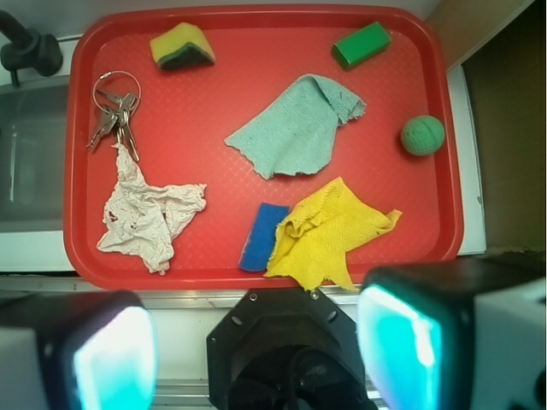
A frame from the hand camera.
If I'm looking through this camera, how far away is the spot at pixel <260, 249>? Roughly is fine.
about 29 centimeters

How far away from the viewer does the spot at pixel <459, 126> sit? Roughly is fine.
about 32 centimeters

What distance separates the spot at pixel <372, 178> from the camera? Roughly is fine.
about 31 centimeters

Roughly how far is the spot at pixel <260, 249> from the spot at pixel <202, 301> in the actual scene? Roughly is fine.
about 9 centimeters

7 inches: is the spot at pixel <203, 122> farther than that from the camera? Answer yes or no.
yes

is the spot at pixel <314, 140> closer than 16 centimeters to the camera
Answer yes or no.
no

